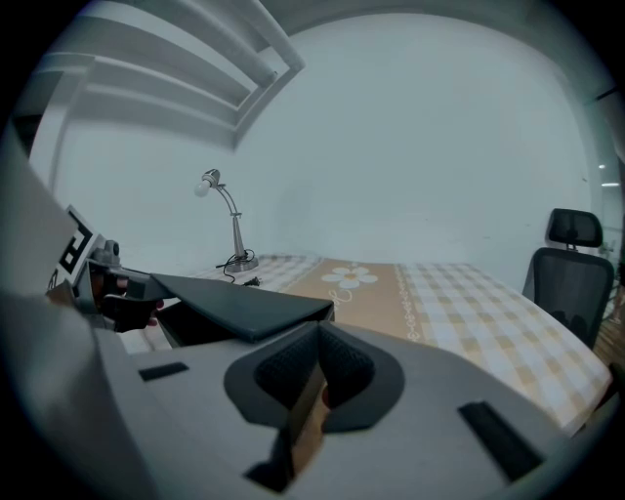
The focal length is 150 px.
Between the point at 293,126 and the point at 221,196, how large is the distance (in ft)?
1.838

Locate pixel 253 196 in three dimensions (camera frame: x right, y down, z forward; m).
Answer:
(-0.364, -0.298, 0.781)

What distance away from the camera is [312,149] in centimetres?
60.6

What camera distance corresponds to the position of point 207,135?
606mm

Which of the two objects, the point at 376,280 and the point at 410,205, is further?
the point at 410,205

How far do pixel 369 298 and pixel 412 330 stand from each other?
0.424 feet

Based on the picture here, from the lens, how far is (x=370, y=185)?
0.548m

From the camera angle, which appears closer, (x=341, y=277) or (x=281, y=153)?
(x=341, y=277)

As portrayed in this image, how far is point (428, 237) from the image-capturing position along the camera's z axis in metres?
0.500

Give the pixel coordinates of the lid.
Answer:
(240, 305)

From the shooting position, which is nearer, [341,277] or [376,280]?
[376,280]

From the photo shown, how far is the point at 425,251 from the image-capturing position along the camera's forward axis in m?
0.513

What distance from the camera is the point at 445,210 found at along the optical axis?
454mm

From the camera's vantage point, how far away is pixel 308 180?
0.643 m

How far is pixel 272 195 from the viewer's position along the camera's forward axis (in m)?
0.729

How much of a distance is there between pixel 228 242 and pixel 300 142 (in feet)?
2.254

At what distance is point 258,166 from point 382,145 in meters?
0.642

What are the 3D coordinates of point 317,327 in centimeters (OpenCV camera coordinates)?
(0.1, 5.6, 9.6)
